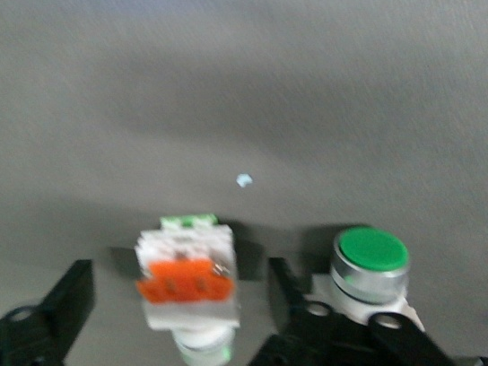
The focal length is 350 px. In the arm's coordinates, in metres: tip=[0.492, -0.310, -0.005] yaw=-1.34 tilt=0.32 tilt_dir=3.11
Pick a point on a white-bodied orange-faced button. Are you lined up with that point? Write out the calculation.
White-bodied orange-faced button: at (186, 281)
Going straight down, the gripper lands at: (181, 286)
Error right in the image: about 0.006 m
Error up in the image: about 0.026 m
Image right, in the arm's axes = (cos(yaw), sin(yaw)) = (cos(-1.34), sin(-1.34)) = (0.229, -0.973)
Image up, in the arm's axes = (-sin(yaw), cos(yaw)) = (0.973, 0.229)
Move = error right * image right + error up * image up = 0.006 * (0.229, -0.973) + 0.026 * (0.973, 0.229) = (0.027, 0.000) m
Goal = tip + move = (0.492, -0.310) + (0.027, 0.000) = (0.519, -0.310) m
Length of the move = sqrt(0.027^2 + 0.000^2) = 0.027 m
Lined up (within 0.02 m)? 0.027 >= 0.02, so no
